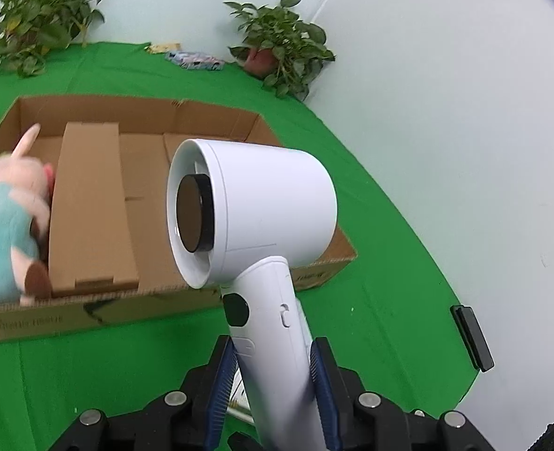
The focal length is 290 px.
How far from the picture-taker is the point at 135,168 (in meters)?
0.39

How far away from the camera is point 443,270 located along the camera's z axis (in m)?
0.67

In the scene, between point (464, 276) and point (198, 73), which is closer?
point (464, 276)

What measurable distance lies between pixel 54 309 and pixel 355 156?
0.92 meters

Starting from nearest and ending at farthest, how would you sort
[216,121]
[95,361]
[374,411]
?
[374,411], [95,361], [216,121]

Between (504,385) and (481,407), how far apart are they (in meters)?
0.09

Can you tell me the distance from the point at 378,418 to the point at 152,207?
0.35m

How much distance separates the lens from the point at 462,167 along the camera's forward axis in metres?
0.63

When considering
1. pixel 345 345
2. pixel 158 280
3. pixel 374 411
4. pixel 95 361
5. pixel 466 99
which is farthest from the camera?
pixel 466 99

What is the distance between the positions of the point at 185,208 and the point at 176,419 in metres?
0.08

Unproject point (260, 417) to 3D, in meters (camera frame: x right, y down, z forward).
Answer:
(-0.006, 0.074, 0.095)

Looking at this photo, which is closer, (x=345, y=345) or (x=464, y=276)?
(x=345, y=345)

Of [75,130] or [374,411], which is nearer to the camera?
[374,411]

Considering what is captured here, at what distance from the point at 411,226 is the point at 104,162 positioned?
75.0cm

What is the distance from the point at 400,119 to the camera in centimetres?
78.2

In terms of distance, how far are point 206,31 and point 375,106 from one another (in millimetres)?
744

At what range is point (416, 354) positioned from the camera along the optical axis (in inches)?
15.80

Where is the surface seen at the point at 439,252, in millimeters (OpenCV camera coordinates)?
(437, 58, 686)

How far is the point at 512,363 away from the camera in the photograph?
474mm

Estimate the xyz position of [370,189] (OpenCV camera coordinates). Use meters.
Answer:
(0.257, -0.103, 0.768)

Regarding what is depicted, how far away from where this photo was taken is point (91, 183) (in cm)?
24.8

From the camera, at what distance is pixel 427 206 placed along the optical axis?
0.72 metres

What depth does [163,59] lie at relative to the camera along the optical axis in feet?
2.73
